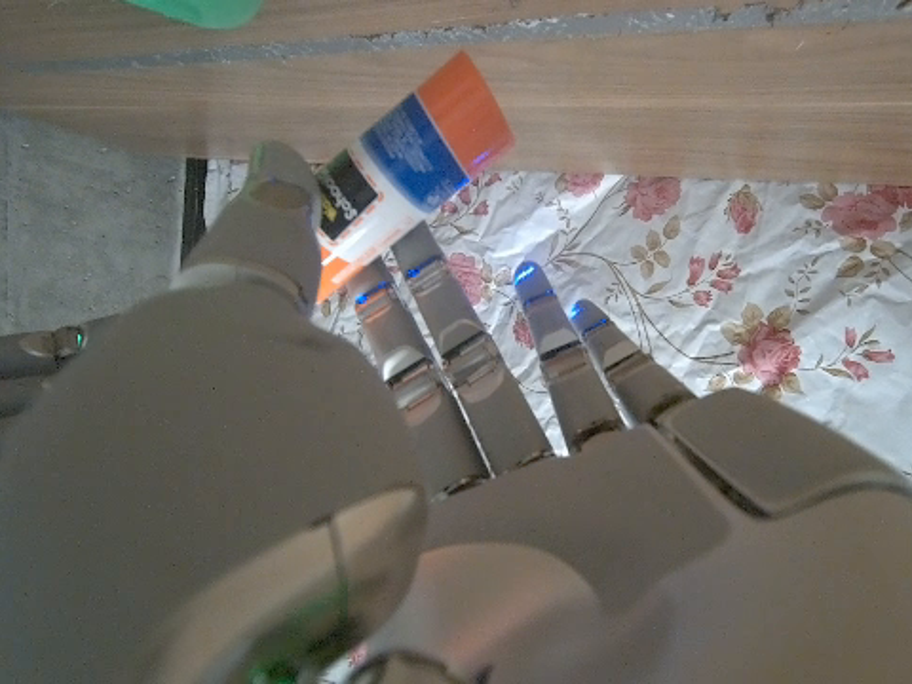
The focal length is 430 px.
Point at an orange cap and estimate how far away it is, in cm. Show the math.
Location: (456, 95)
Edge pixels: (440, 130), (492, 98)
Apparent size = √((492 - 440)² + (130 - 98)²) = 61 px
Real size ≈ 1.6 cm
Depth = focal length · real size / apparent size = 430 · 1.6 / 61 = 11.3 cm
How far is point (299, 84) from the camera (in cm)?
38.1
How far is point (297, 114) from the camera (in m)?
0.449
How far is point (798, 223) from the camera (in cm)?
44.6
